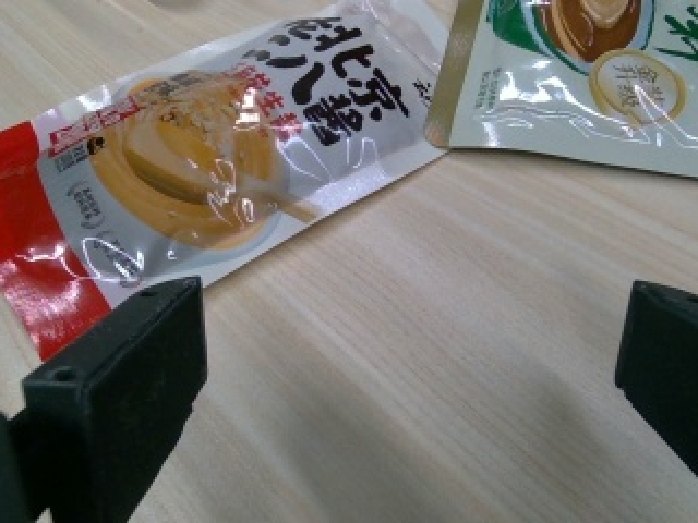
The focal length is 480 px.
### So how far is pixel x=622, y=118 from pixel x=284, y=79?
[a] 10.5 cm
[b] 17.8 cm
[a]

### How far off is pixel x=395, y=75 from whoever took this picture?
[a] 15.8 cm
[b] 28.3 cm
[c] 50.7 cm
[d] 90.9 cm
[a]

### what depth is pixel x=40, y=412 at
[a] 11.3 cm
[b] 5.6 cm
[b]

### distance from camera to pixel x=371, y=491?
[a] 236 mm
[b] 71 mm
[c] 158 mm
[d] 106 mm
[d]

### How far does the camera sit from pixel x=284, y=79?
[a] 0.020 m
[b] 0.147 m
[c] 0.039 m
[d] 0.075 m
[b]

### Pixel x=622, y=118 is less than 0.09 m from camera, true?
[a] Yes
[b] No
[b]

